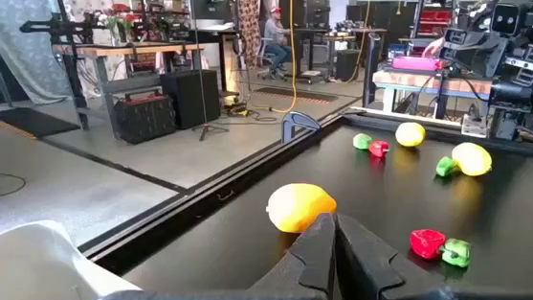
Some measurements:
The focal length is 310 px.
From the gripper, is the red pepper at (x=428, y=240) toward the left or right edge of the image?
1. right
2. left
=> 1
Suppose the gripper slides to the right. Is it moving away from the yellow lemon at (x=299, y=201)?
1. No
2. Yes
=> 2
